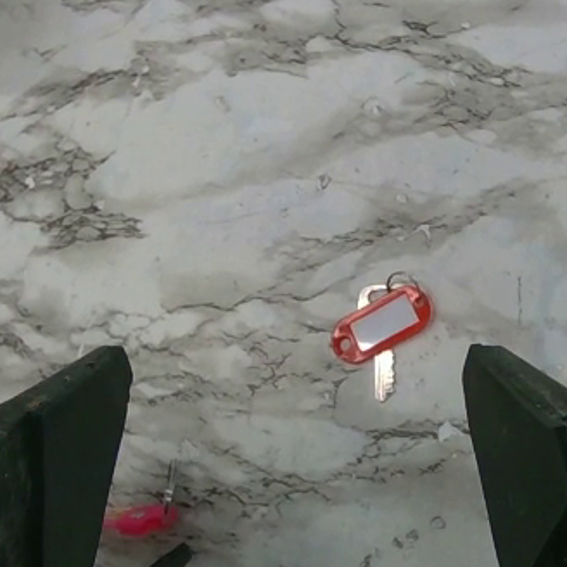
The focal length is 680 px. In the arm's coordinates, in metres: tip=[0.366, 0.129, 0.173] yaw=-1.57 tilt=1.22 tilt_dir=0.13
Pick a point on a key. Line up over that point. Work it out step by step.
Key: pixel (386, 362)
Where the gripper would land: (428, 426)
Error right in the image ≈ -0.017 m
Error up in the image ≈ 0.029 m
Image right, in the arm's axes = (cos(yaw), sin(yaw)) = (cos(-1.57), sin(-1.57)) = (0.001, -1.000)
Image up, in the arm's axes = (-sin(yaw), cos(yaw)) = (1.000, 0.001)
Move = error right × image right + error up × image up = -0.017 × (0.001, -1.000) + 0.029 × (1.000, 0.001) = (0.029, 0.017) m
New position = tip + move = (0.366, 0.129) + (0.029, 0.017) = (0.395, 0.146) m
Distance to move = √(0.029² + 0.017²) = 0.034 m
Lined up to begin with (within 0.02 m)? 0.034 ≥ 0.02, so no
